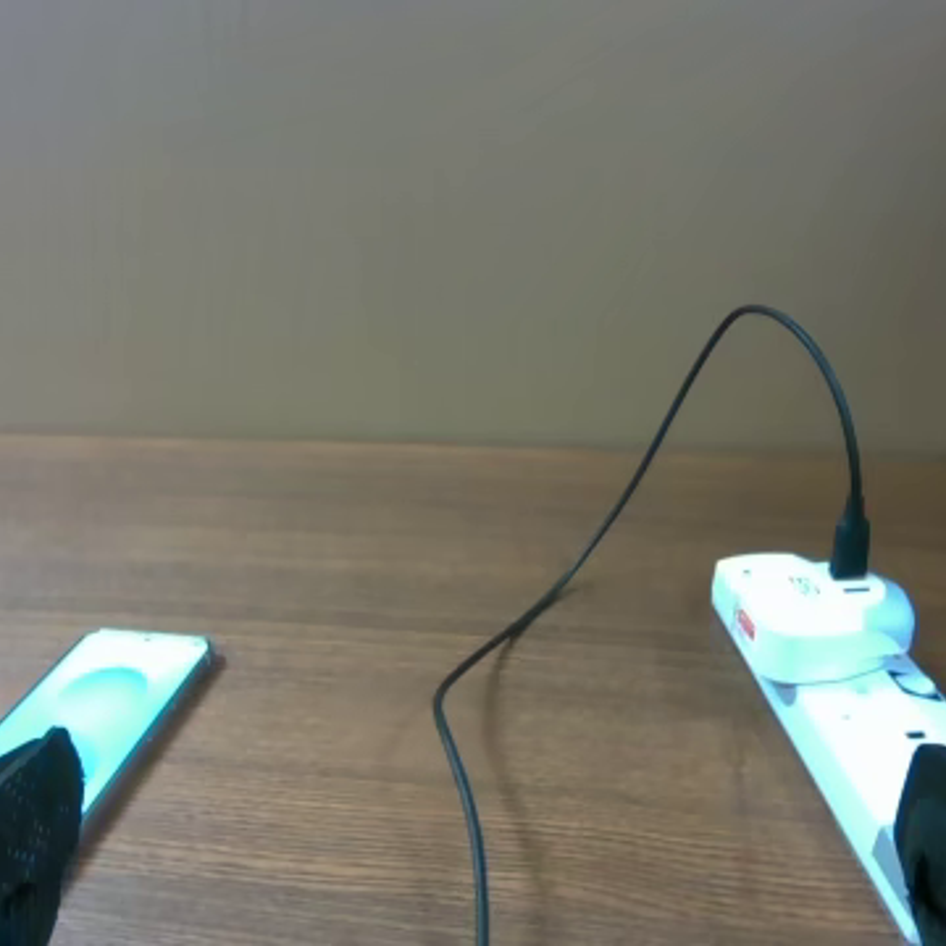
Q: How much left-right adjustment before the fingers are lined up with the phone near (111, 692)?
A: Left by 17.2 centimeters
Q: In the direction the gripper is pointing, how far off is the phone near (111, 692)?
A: 23.2 centimeters
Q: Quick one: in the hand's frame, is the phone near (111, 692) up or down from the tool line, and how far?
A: Down by 17.7 centimeters
